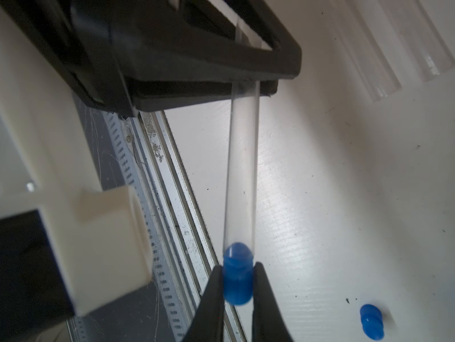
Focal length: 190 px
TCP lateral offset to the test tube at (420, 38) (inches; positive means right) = 5.1
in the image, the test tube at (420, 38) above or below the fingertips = above
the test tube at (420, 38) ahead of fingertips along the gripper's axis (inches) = 3.7
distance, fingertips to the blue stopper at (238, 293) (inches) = 0.5
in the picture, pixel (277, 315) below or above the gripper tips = below
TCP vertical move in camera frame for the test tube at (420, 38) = up
